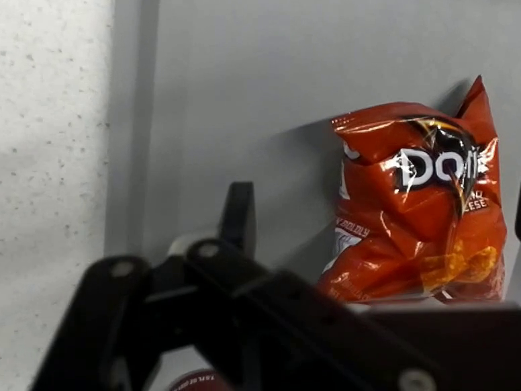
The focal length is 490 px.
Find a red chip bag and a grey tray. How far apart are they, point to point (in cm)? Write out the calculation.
Red chip bag: at (419, 222), depth ~ 25.9 cm
Grey tray: at (303, 15), depth ~ 27.8 cm
Gap across the image ~ 12.9 cm
Depth gap = 27.8 - 25.9 = 1.9 cm
Straight-line distance = sqrt(gap across the image**2 + depth gap**2) = sqrt(12.9**2 + 1.9**2) = 13.0 cm
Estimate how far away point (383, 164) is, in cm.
25.6
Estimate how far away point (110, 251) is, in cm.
27.6
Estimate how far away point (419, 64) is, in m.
0.302
